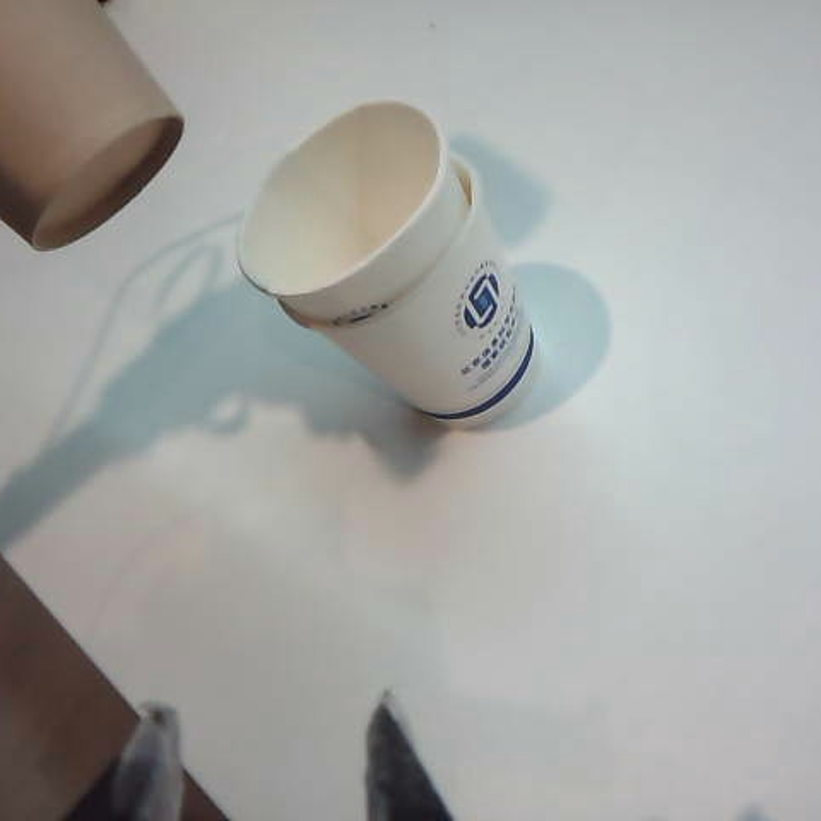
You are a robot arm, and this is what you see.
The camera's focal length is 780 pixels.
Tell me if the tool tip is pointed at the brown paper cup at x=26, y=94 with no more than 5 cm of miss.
no
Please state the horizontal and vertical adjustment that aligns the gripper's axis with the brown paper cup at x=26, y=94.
It's 2.7 in left and 1.9 in up in the gripper's frame.
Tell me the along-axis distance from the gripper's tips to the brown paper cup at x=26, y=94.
Roughly 5.1 in.
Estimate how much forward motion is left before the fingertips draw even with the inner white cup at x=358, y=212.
7.9 in more.
